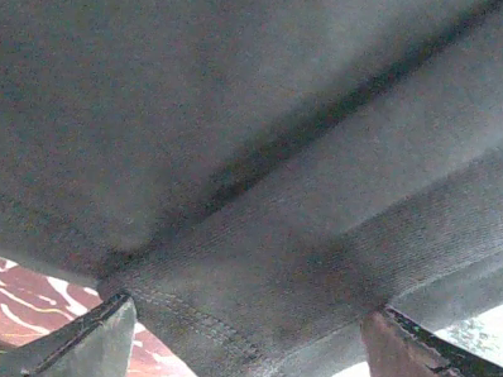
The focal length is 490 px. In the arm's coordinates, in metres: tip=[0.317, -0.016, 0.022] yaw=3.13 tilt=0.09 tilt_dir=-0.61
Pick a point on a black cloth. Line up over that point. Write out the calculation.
Black cloth: pixel (269, 138)
Going straight down, the gripper lands at: (247, 311)
Gap right in the picture ≈ 0.004 m
Gap up in the picture ≈ 0.055 m
Picture right, in the arm's axes = (cos(yaw), sin(yaw)) = (cos(3.13), sin(3.13)) = (-1.000, 0.012)
Picture up, in the arm's axes = (-sin(yaw), cos(yaw)) = (-0.012, -1.000)
Move = gap right × picture right + gap up × picture up = 0.004 × (-1.000, 0.012) + 0.055 × (-0.012, -1.000) = (-0.005, -0.055) m
Target = tip + move = (0.317, -0.016) + (-0.005, -0.055) = (0.312, -0.071) m
Distance to move = √((-0.005)² + (-0.055)²) = 0.055 m
Lined up to begin with (within 0.02 m)? 0.055 ≥ 0.02, so no
